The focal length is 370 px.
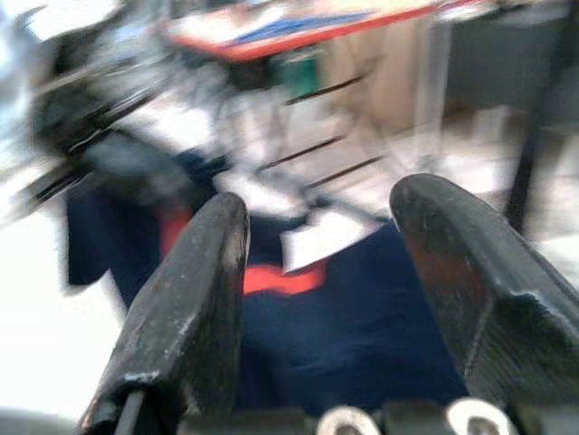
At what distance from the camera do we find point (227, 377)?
73 millimetres

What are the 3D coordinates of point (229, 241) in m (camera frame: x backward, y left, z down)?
(-0.074, 0.012, 0.005)

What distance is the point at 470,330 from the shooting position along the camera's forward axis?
7.0 cm

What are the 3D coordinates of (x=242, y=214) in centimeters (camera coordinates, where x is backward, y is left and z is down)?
(-8.9, 1.2, 0.0)

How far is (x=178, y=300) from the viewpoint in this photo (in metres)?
0.06

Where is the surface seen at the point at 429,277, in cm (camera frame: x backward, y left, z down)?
(-8.6, -3.3, 1.5)

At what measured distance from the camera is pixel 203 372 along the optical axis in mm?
69

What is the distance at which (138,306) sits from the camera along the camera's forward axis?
0.07 m

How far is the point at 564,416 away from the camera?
0.198ft

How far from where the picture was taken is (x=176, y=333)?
0.07 metres

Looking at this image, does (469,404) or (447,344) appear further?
(447,344)

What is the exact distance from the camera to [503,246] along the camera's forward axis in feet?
0.21

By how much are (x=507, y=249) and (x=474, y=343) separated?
2.0 centimetres

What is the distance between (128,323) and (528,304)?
2.82 inches

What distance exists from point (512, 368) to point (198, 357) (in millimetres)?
59

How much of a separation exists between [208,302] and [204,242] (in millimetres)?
13

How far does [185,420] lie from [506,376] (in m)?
0.06

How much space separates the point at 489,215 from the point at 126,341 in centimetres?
7.5

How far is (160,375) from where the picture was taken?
0.204 feet
